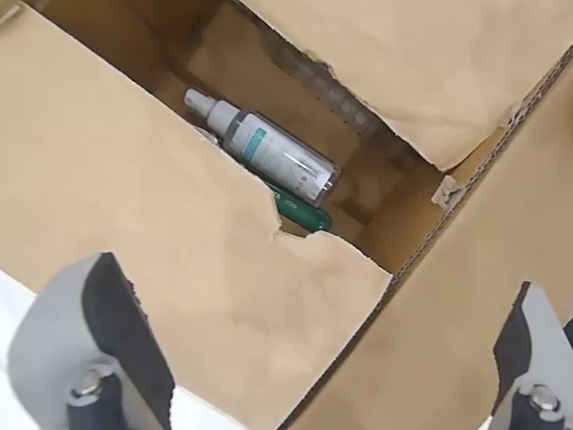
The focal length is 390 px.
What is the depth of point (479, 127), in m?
0.224
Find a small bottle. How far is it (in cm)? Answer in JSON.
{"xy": [256, 141], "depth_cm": 31.6}
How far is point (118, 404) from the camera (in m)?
0.074
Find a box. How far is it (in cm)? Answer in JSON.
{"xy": [391, 20], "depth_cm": 21.0}
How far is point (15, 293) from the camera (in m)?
0.353
